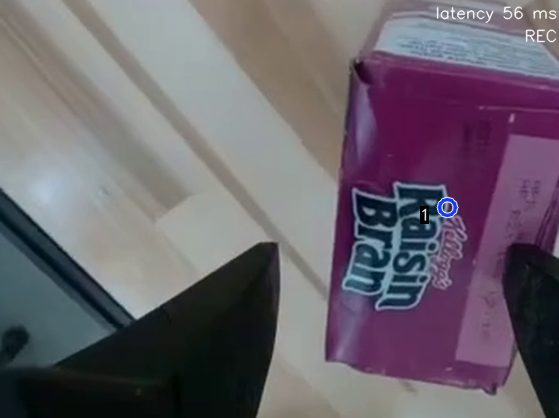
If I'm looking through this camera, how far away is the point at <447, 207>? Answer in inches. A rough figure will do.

Roughly 4 in.

